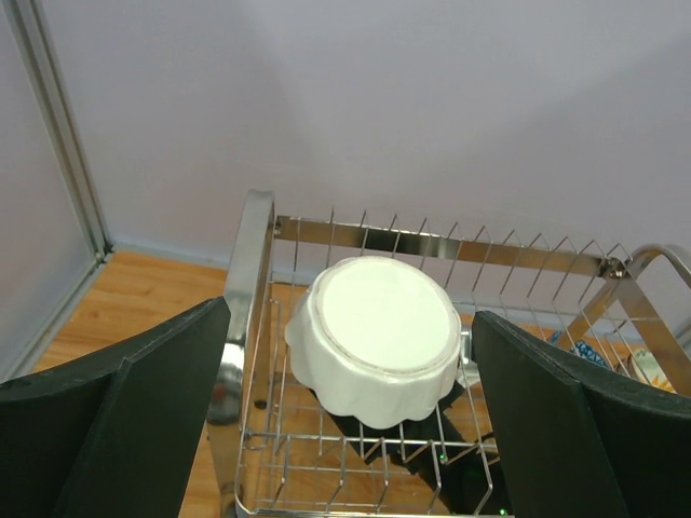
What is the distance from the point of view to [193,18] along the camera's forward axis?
21.44 inches

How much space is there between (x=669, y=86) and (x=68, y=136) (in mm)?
880

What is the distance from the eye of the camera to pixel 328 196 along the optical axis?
28.43 inches

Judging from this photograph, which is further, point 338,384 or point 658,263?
point 658,263

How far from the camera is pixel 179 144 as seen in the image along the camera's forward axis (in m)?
0.675

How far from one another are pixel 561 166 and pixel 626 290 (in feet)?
0.928

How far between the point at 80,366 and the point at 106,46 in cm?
65.4

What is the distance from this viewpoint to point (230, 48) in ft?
1.859

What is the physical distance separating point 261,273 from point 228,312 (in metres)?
0.138

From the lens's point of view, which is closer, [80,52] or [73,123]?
[80,52]

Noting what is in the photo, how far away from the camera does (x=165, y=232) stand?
2.661 feet

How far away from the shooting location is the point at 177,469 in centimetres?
11.1

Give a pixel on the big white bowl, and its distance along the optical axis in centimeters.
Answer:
[376, 337], 29.3 centimeters

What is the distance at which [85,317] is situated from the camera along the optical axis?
27.25 inches

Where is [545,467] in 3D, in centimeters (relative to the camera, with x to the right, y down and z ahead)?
(4.3, 4.6, 9.3)

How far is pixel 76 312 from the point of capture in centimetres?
69.5

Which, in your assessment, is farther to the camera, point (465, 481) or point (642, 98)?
point (642, 98)

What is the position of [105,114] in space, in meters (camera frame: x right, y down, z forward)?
(-0.385, -0.231, 0.650)
